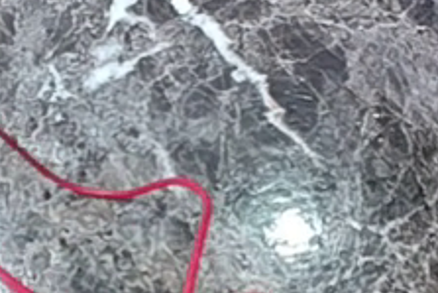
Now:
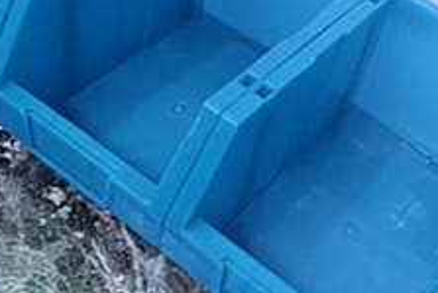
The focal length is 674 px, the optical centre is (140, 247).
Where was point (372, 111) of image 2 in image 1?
out of view
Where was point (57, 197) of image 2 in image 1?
out of view
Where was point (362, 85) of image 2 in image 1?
out of view
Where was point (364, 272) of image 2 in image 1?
out of view
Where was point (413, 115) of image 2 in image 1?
out of view
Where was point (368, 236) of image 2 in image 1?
out of view
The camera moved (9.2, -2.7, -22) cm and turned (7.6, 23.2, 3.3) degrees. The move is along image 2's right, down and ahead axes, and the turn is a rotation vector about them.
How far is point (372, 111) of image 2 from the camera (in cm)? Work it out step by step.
In image 1: out of view, so can't triangulate
Estimated depth: about 49.4 cm
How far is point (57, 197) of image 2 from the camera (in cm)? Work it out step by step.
In image 1: out of view, so can't triangulate
Estimated depth: about 43.5 cm
